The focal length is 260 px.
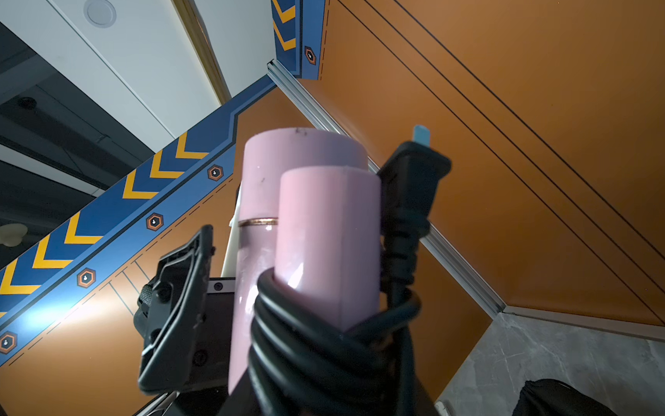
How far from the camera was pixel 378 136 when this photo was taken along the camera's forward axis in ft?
2.195

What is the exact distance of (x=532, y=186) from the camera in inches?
16.92

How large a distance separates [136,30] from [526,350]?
6.862 feet

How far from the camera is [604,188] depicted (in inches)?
13.86

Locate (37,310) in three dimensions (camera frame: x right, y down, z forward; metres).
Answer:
(-0.707, 0.229, 0.613)

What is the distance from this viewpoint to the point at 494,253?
0.614 metres

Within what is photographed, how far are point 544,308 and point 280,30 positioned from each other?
918mm

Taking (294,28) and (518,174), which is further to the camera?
(294,28)

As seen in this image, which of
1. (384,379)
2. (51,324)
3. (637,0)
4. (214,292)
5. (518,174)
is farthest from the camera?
(51,324)

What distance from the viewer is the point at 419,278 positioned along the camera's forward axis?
2.426ft

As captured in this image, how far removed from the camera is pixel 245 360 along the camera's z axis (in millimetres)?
97

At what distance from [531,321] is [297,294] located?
715mm

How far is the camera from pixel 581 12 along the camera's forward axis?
10.40 inches

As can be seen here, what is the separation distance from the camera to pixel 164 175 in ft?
2.361

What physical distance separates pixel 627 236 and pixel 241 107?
87.6 cm

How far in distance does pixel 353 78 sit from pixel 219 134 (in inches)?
16.75

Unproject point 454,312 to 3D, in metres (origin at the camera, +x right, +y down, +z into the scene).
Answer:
(0.340, 0.271, 0.729)

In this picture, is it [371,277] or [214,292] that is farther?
[214,292]

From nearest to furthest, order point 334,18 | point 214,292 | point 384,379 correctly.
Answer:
point 384,379 → point 214,292 → point 334,18

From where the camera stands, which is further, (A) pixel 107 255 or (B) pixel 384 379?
(A) pixel 107 255

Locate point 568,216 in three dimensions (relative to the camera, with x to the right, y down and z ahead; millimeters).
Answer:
(373, 13, 416)

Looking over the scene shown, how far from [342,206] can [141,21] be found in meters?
1.940

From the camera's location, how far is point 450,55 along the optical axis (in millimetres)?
394
